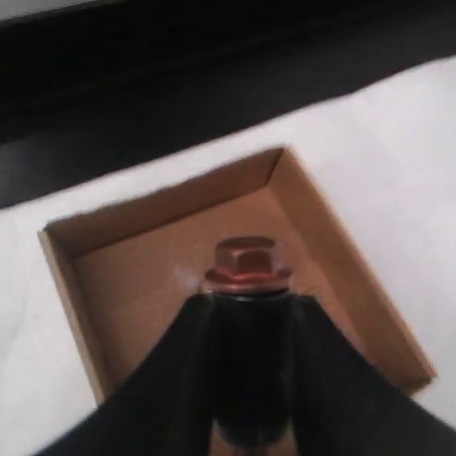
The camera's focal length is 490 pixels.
### To retreat from the cardboard box @ (128, 260), should a gripper at the image's centre head left or right in the picture? Return JSON.
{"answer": "right"}

### For someone standing in front of the camera and facing it, is the cardboard box @ (128, 260) to their right or left? Return JSON.
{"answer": "right"}

